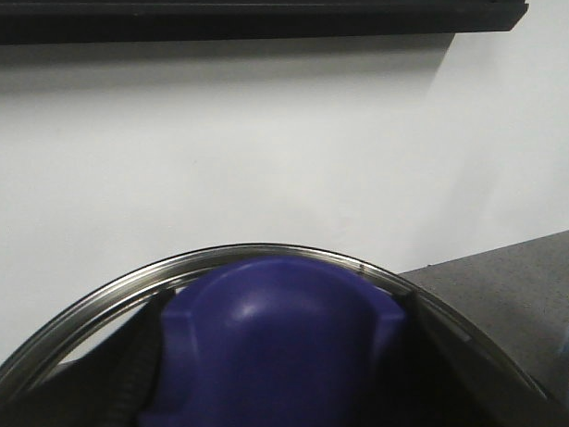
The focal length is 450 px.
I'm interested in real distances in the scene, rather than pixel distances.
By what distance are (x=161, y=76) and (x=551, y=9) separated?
0.407 metres

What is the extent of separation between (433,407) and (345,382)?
21 millimetres

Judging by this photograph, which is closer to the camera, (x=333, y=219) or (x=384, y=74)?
(x=384, y=74)

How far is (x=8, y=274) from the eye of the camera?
386 mm

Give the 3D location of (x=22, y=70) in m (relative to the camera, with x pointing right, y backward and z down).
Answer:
(-0.182, -0.317, -0.099)

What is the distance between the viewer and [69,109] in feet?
1.116

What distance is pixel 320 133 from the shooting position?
435 millimetres

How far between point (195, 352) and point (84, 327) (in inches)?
3.09

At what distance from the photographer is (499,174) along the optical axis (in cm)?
56.3

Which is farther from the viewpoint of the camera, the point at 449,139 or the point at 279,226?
the point at 449,139

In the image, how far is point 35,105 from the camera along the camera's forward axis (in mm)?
330

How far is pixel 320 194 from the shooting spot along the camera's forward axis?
0.472 m

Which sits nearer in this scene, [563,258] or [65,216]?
[65,216]

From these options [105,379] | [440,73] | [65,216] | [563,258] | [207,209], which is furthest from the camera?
[563,258]

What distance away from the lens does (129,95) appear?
0.352 m

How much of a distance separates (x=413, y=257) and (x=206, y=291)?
0.510 meters

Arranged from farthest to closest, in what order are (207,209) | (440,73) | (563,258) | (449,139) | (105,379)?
(563,258) → (449,139) → (440,73) → (207,209) → (105,379)

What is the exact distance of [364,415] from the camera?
4.03 inches

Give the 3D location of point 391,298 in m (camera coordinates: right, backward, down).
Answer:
(0.026, -0.114, 0.021)

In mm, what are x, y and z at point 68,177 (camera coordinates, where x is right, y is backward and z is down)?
(-171, -364, -29)

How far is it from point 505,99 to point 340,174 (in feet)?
0.693

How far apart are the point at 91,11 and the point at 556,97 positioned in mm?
513

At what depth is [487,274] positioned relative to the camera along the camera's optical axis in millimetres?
591
